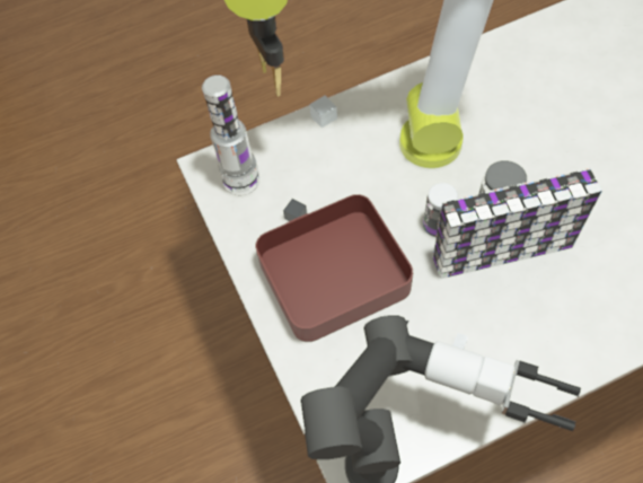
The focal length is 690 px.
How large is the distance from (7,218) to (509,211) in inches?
70.81

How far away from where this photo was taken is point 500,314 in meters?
1.374

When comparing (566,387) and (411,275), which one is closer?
(566,387)

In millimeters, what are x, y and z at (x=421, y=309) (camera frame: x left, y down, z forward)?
(-201, 138, 1388)

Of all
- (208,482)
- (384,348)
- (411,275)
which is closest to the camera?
(384,348)

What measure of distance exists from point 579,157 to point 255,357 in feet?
3.461

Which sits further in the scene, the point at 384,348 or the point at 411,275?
the point at 411,275

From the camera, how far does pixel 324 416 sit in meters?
0.920

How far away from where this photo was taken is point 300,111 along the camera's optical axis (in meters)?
1.670

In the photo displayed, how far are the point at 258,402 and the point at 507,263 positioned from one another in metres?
0.886

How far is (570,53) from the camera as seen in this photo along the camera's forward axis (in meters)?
1.712

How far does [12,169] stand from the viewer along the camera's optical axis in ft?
8.051

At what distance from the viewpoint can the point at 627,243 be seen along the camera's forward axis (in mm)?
1439

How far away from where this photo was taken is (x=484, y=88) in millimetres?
1672

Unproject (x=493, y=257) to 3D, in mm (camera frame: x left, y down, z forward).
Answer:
(-345, 33, 1391)

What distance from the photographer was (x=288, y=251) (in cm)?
147.1

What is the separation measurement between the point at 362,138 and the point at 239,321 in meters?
0.770
